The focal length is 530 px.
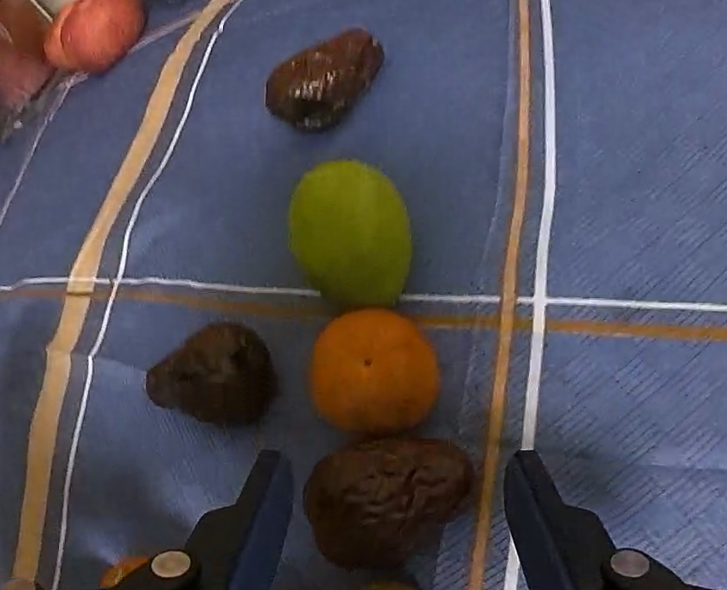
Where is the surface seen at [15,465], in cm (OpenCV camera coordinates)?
(-19.0, 8.8, 23.2)

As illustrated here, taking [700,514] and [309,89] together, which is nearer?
[700,514]

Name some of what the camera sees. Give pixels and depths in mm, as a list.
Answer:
- wrinkled dark fruit [388,499]: 119 mm

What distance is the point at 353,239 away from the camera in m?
0.150

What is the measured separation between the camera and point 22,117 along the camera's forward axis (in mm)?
444

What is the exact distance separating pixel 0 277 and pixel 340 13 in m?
0.294

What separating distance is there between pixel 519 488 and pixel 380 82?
174 millimetres

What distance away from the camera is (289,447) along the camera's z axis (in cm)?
16.2

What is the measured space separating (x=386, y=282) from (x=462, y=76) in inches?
3.81

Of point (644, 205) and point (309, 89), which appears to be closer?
point (644, 205)

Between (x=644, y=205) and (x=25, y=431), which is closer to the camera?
(x=644, y=205)

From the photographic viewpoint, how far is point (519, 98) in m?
0.176

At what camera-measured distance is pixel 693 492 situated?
0.106m

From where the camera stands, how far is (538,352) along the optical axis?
0.140 meters

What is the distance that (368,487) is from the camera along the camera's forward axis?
12.0 centimetres

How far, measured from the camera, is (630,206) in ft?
0.469

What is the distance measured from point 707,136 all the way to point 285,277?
0.504 ft

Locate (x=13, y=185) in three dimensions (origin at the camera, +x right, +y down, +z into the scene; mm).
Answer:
(-310, -101, 389)
